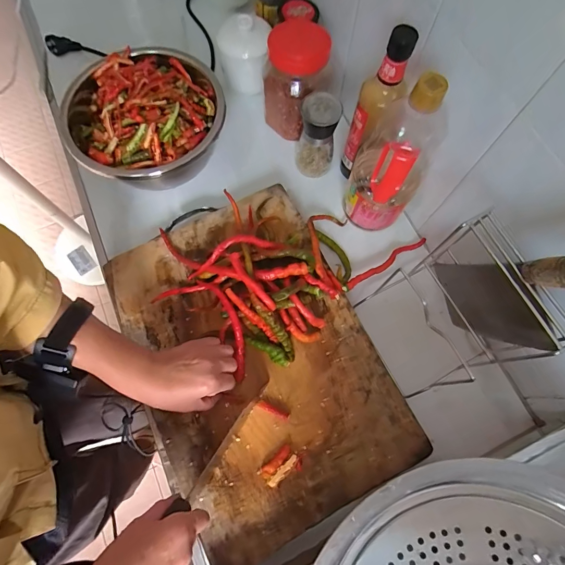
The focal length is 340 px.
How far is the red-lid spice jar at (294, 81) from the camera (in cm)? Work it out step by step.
Edges: (303, 18), (290, 140)
Real span ≈ 20.8 cm
Span in the image = √((303 - 290)² + (140 - 18)²) = 123 px
Depth = focal length × real span / span in the image = 340 × 20.8 / 123 = 57.5 cm
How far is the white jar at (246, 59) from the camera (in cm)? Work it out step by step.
Edges: (250, 13), (238, 92)
Real span ≈ 14.3 cm
Span in the image = √((250 - 238)² + (92 - 13)²) = 80 px
Depth = focal length × real span / span in the image = 340 × 14.3 / 80 = 60.8 cm
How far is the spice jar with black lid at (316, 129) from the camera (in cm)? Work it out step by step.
Edges: (324, 92), (312, 178)
Real span ≈ 14.3 cm
Span in the image = √((324 - 312)² + (178 - 92)²) = 87 px
Depth = focal length × real span / span in the image = 340 × 14.3 / 87 = 55.9 cm
